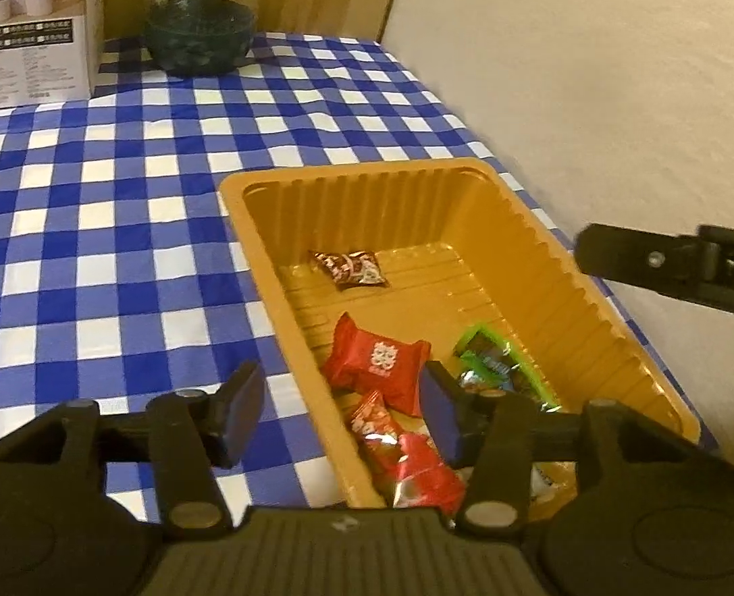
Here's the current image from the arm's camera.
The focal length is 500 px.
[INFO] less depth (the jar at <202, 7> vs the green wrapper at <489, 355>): the green wrapper
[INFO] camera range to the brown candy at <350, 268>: 14 inches
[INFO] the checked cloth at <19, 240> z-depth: 12 inches
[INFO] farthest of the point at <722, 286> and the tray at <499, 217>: the tray at <499, 217>
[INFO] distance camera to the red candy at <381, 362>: 11 inches
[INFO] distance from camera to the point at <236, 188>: 11 inches
